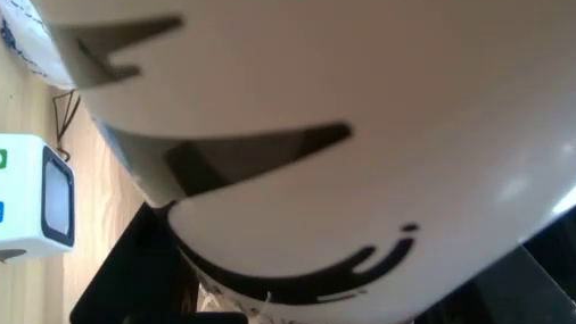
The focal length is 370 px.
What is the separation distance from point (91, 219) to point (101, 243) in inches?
2.03

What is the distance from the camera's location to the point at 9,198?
0.956 feet

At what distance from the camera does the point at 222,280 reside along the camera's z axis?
0.236ft

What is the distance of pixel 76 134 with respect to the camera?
760 millimetres

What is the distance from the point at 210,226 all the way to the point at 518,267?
0.062 metres

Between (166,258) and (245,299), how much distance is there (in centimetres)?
1.9

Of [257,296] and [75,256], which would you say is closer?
[257,296]

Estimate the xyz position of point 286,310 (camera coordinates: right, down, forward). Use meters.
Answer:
(0.000, 0.028, 0.072)

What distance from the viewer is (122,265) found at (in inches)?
3.03

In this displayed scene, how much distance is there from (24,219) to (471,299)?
1.082 feet

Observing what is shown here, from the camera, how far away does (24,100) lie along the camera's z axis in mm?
512

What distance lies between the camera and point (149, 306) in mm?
71

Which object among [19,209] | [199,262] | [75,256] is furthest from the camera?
[75,256]

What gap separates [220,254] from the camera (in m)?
0.066

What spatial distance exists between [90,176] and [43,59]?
30.2 centimetres

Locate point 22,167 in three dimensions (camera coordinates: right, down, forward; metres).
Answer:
(-0.221, 0.005, 0.303)

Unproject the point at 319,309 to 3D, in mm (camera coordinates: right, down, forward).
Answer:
(6, 27, 70)

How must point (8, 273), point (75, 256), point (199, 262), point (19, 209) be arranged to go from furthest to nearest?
point (75, 256), point (8, 273), point (19, 209), point (199, 262)

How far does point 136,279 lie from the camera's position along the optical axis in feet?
0.245

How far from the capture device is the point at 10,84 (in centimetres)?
45.9

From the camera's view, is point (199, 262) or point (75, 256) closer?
point (199, 262)

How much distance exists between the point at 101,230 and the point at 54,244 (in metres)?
0.400
